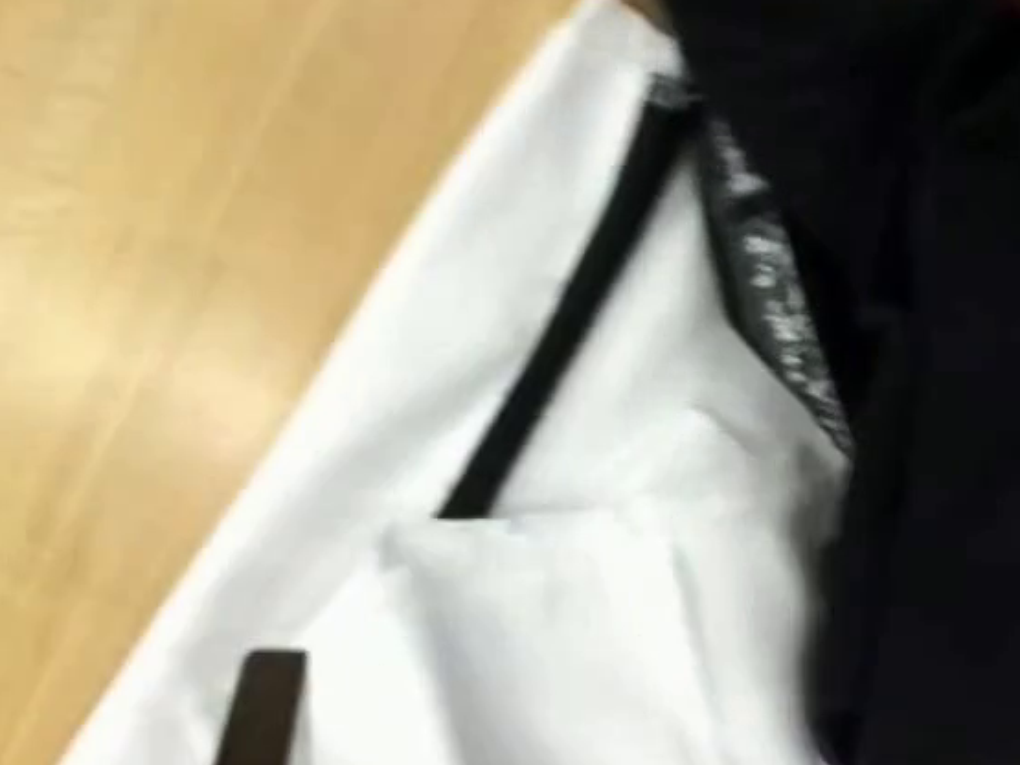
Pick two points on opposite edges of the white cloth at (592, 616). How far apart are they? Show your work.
Physical span ~ 17.2 cm
Endpoints: (291, 419), (815, 763)
Span in pixels = sqrt((815 - 291)**2 + (763 - 419)**2) = 627 px
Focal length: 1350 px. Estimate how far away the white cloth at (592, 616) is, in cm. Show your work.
Distance from the camera = focal length * physical span / span in pixels = 1350 * 17.2 / 627 = 37.0 cm
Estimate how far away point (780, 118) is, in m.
0.324
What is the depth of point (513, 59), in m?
0.343
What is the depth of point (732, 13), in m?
0.324
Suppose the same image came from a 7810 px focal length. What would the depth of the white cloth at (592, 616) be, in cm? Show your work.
Distance from the camera = focal length * physical span / span in pixels = 7810 * 17.2 / 627 = 214.2 cm
